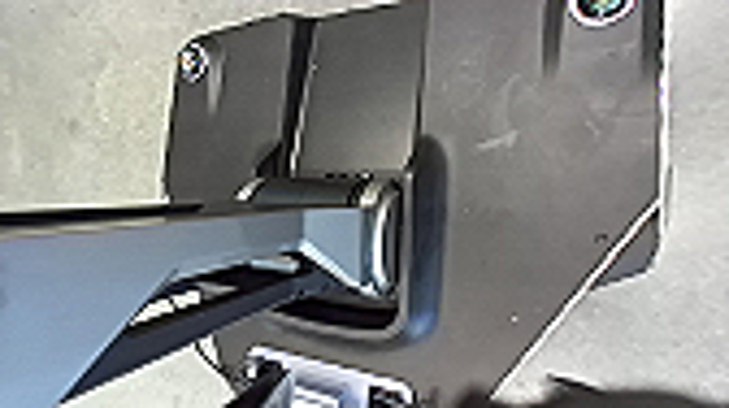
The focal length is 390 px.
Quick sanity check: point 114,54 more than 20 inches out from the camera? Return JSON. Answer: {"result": true}
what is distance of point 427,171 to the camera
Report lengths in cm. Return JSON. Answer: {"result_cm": 42.0}
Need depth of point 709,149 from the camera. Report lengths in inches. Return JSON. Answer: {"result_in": 21.6}
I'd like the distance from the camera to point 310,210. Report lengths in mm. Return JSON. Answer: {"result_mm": 293}
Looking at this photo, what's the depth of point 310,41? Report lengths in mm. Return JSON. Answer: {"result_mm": 561}
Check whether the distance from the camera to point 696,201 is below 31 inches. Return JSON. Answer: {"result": true}
